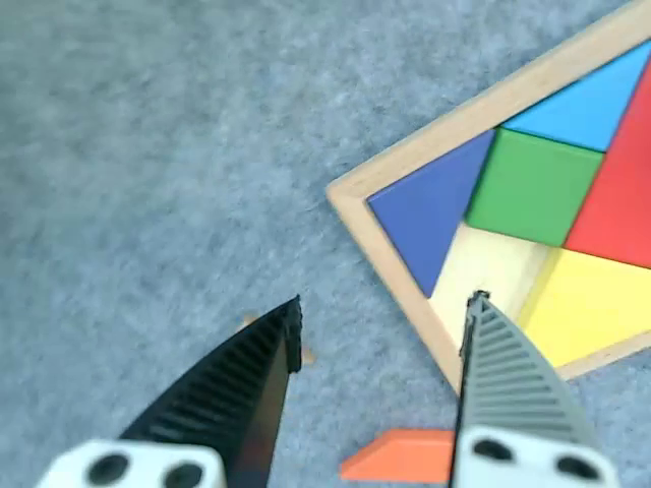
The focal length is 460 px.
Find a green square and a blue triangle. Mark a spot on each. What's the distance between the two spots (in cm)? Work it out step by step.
Green square: pixel (536, 178), depth ≈ 15.5 cm
Blue triangle: pixel (419, 210), depth ≈ 16.1 cm
Difference in the image plane ≈ 3.9 cm
Depth difference = 16.1 − 15.5 = 0.6 cm
Straight-line distance = √(difference in the image plane² + depth difference²) = √(3.9² + 0.6²) = 3.9 cm
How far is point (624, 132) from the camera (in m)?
0.148
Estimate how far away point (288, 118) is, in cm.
15.9
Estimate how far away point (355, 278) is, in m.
0.183
